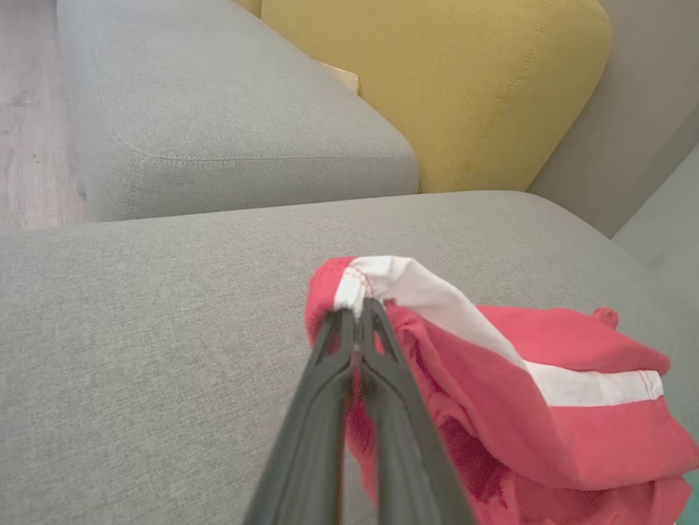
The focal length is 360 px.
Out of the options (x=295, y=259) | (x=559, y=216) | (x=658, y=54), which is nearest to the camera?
(x=295, y=259)

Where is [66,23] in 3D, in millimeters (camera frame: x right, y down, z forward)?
(-652, -552, 810)

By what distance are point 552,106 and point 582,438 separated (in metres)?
0.711

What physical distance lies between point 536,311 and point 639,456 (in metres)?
0.104

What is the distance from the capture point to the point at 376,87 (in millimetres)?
888

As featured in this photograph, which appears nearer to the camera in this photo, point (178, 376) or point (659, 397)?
point (178, 376)

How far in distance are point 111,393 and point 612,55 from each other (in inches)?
39.66

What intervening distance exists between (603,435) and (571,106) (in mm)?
759

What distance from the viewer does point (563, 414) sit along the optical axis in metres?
0.202

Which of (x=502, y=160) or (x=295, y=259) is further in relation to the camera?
(x=502, y=160)

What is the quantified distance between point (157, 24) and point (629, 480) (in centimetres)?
101.0

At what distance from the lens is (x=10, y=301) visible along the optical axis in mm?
217

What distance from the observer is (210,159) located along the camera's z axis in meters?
0.494

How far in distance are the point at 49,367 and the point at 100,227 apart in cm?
15.1

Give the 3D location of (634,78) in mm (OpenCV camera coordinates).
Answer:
(583, -378, 709)

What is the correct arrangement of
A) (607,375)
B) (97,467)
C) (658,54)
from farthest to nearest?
1. (658,54)
2. (607,375)
3. (97,467)

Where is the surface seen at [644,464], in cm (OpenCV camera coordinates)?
(17.4, 11.9, 19.4)

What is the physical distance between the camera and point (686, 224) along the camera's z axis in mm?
897

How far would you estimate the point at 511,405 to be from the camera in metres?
0.134

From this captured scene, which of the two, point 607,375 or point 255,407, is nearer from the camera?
point 255,407

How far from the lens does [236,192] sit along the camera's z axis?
52.0 cm

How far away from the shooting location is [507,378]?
5.13 inches

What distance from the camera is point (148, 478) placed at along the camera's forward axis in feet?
0.540
